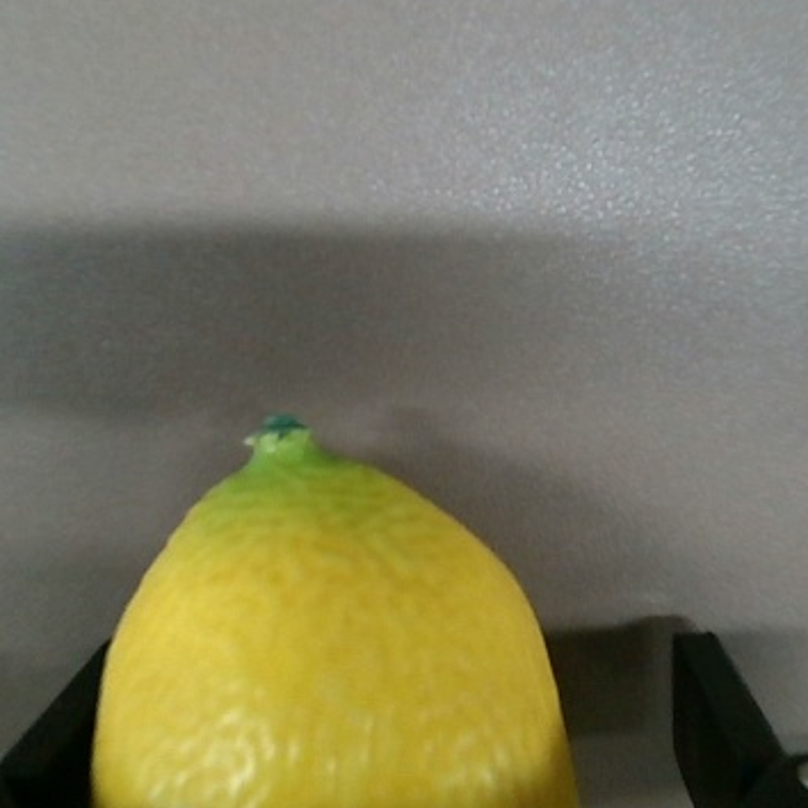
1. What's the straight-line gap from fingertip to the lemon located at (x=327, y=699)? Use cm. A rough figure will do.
7 cm.
